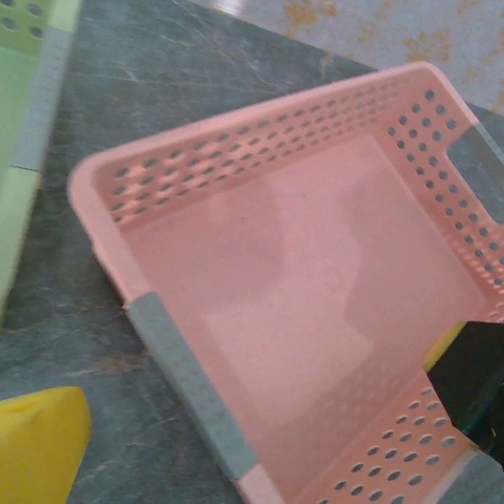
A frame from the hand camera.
Q: To slide the green basket at pixel (11, 44) toward the centre of the photo, which side of it should you push on, right or left?
A: Left
Q: Should the camera swing right or left to bring the green basket at pixel (11, 44) toward the centre of the view?
A: Left
